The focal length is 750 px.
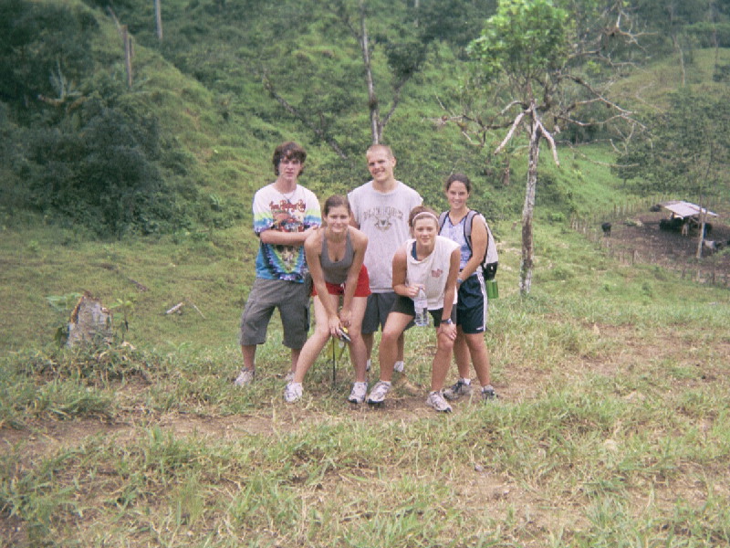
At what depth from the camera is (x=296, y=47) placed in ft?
92.7

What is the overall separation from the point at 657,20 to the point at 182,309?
35.6m

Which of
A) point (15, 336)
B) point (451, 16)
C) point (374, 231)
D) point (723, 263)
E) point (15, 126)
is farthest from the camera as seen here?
point (451, 16)

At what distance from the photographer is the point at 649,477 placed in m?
3.90

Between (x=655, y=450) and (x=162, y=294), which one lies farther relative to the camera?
(x=162, y=294)

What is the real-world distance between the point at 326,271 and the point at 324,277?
1.7 inches

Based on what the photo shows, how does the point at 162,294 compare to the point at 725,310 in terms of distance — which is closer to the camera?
the point at 725,310

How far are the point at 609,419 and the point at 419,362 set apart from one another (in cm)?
184

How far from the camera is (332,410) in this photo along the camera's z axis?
4.60m

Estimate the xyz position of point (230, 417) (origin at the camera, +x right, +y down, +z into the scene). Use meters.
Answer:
(-0.80, 0.85, 4.45)

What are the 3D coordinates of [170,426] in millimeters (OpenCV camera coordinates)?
(-1110, 865, 4270)

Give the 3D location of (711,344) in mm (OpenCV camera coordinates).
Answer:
(3191, 652, 6906)

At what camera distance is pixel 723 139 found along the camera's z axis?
24.5 m

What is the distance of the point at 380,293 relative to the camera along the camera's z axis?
16.4 ft

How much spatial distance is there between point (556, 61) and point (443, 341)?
7029mm

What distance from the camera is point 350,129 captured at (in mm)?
20562

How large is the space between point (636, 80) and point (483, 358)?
1482 inches

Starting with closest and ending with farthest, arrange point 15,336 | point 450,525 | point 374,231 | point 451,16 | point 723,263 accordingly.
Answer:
point 450,525
point 374,231
point 15,336
point 723,263
point 451,16

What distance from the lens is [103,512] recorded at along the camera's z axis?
334 centimetres

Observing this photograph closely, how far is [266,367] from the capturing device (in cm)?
564

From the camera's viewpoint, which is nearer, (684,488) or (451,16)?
(684,488)

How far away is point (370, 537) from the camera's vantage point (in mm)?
3232

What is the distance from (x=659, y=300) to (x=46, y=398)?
54.7 feet
